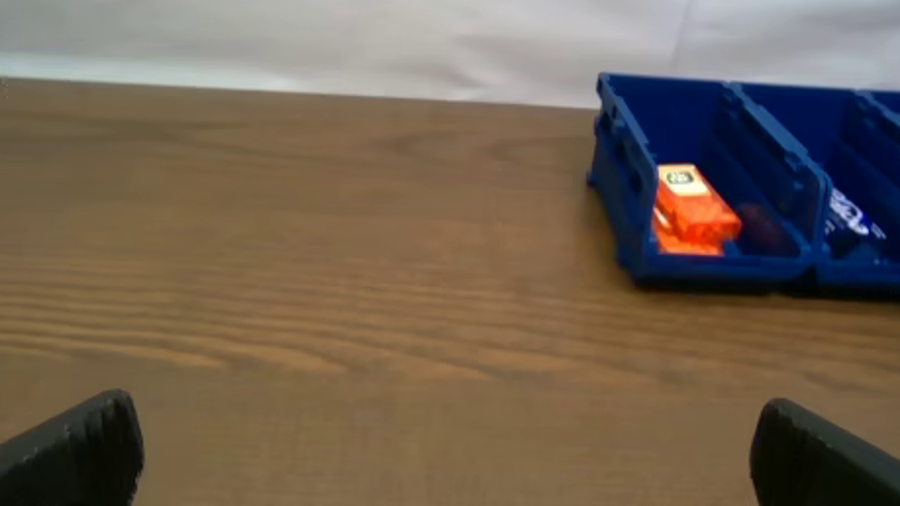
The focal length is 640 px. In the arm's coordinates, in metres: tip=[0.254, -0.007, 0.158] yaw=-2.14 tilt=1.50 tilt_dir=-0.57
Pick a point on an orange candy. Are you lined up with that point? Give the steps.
Orange candy: pixel (695, 214)
Where the gripper would land if it went straight down: below the image
Error right in the image: about 0.149 m
Error up in the image: about 0.272 m
Image right, in the arm's axes = (cos(yaw), sin(yaw)) = (cos(-2.14), sin(-2.14)) = (-0.539, -0.842)
Image up, in the arm's axes = (-sin(yaw), cos(yaw)) = (0.842, -0.539)
Move = error right * image right + error up * image up = 0.149 * (-0.539, -0.842) + 0.272 * (0.842, -0.539) = (0.149, -0.272) m
New position = tip + move = (0.254, -0.007) + (0.149, -0.272) = (0.403, -0.279) m
Distance to move = sqrt(0.149^2 + (-0.272)^2) = 0.310 m
Lined up (within 0.02 m)? 0.310 >= 0.02, so no
